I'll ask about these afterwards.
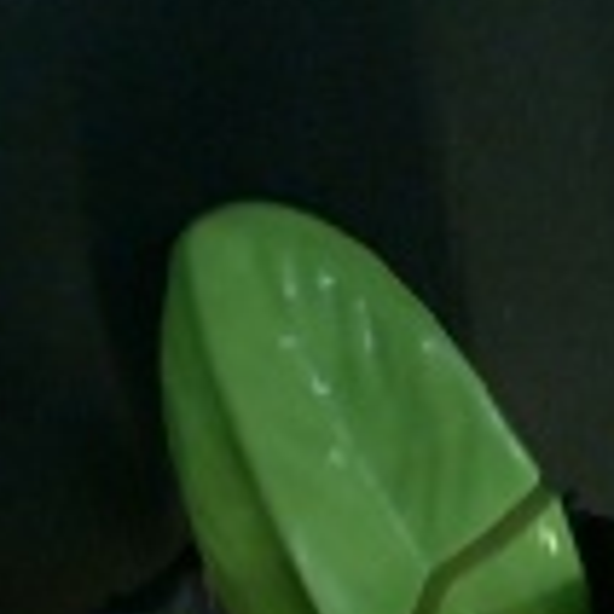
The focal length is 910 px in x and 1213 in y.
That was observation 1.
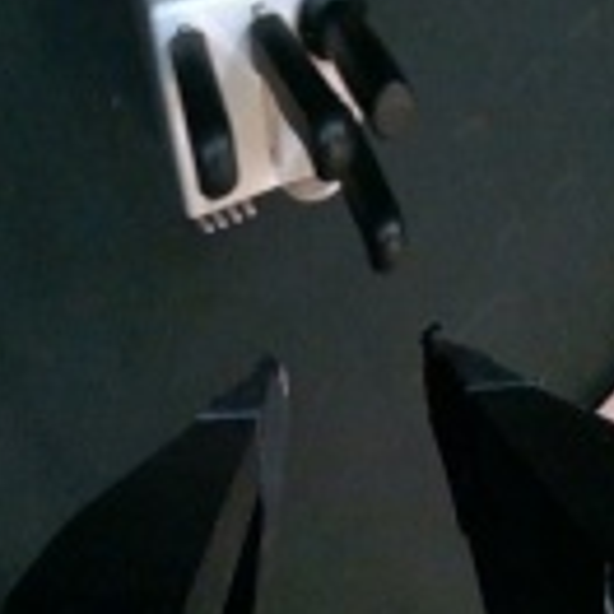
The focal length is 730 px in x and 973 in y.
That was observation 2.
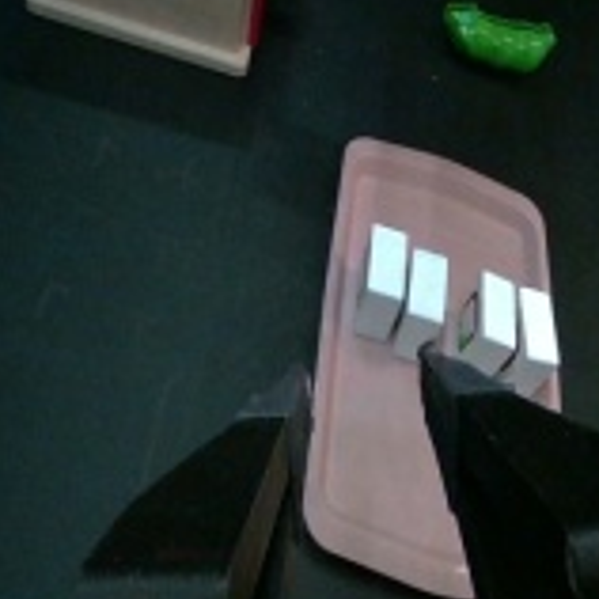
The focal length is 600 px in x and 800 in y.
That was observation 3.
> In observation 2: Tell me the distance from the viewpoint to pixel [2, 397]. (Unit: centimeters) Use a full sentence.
From where the picture was taken, pixel [2, 397] is about 35.2 cm away.
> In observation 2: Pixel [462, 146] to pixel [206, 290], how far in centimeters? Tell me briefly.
From pixel [462, 146] to pixel [206, 290] it is 14.4 cm.
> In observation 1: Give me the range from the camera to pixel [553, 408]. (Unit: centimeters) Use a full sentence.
Relative to the camera, pixel [553, 408] sits at a depth of 15.1 cm.
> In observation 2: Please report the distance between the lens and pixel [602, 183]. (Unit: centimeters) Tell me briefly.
Pixel [602, 183] sits 39.9 cm from the camera.
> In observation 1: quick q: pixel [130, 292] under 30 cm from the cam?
Yes.
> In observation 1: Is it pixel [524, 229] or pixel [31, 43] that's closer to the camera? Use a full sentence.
Between pixel [31, 43] and pixel [524, 229], the nearer to the camera turns out to be pixel [31, 43].
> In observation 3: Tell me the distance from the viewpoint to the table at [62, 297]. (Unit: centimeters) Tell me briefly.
The scene depth at the table at [62, 297] is 30.2 cm.
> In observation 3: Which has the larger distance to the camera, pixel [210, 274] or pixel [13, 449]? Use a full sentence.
Given pixel [210, 274] and pixel [13, 449], the farther one from the lens is pixel [210, 274].
